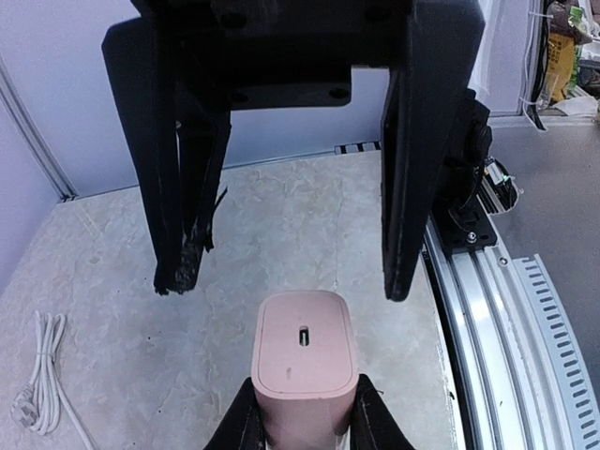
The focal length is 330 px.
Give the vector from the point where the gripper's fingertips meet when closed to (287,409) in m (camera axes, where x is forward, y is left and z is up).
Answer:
(-0.023, 0.005, 0.007)

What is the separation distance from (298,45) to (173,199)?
6.0cm

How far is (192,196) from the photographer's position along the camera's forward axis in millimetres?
107

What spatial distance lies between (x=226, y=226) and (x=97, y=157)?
408mm

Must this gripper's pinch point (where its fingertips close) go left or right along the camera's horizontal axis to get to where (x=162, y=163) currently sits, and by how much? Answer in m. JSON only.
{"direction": "left", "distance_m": 0.038}

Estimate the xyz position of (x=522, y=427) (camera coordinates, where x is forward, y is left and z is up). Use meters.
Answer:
(0.203, -0.191, -0.174)

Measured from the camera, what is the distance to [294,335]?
0.085 meters

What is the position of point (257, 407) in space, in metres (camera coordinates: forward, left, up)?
(0.081, 0.012, -0.050)

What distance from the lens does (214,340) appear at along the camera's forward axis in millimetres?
326

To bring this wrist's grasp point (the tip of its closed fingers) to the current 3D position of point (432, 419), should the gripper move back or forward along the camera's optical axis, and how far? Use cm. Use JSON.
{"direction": "forward", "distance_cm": 13.9}

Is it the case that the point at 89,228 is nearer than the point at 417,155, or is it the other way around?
the point at 417,155

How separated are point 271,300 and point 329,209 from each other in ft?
1.135

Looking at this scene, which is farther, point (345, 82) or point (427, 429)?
point (427, 429)

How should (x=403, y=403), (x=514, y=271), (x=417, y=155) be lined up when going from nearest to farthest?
(x=417, y=155)
(x=403, y=403)
(x=514, y=271)

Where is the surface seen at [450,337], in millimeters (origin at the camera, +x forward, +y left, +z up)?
(297, -150, -112)

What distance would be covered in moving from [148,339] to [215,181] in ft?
0.987

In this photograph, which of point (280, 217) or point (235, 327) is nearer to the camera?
point (235, 327)

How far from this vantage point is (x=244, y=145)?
61.6 cm

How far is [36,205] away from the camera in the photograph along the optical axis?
0.568 m

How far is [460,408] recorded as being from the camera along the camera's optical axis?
0.797 ft

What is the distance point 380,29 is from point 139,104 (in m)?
0.070

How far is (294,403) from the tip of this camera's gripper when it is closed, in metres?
0.026

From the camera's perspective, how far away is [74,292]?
16.07 inches

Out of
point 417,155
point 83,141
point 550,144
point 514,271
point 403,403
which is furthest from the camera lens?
point 83,141

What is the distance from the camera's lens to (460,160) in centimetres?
32.7

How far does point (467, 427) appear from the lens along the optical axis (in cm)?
22.8

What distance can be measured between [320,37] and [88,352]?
423 mm
